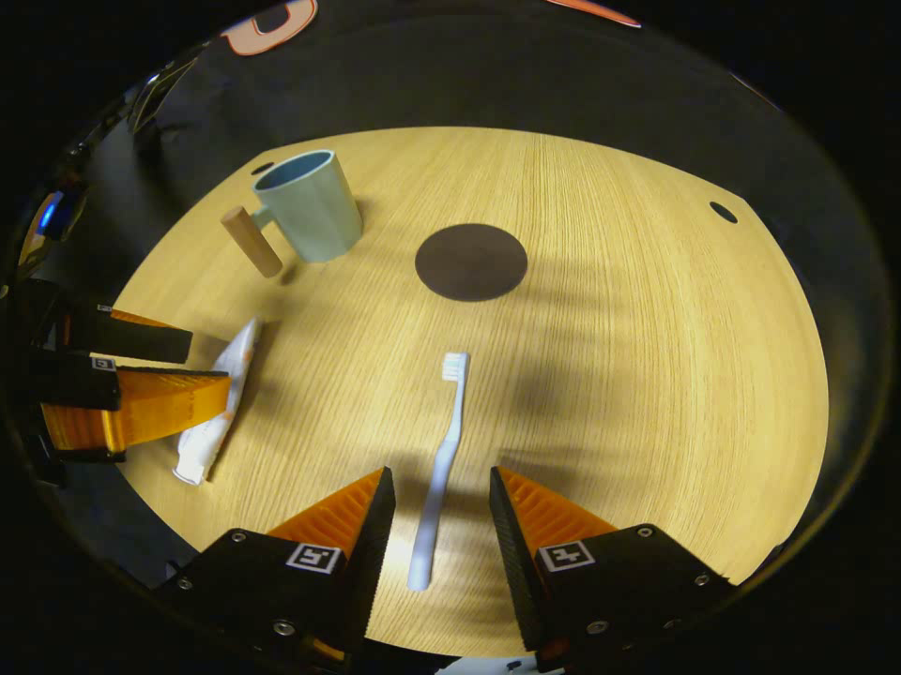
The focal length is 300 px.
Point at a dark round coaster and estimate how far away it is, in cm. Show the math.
Location: (469, 261)
Endpoints: (415, 262), (526, 262)
Span in the image = 526 - 415 = 111 px
Physical span ≈ 9.5 cm
Distance from the camera = focal length · physical span / span in the image = 300 · 9.5 / 111 = 25.7 cm
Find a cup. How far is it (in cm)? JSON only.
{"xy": [303, 190], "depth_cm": 18.1}
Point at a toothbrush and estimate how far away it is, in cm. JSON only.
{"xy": [457, 359], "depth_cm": 20.2}
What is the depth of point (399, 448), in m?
0.178
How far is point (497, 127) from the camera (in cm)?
41.2
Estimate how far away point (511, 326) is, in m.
0.210
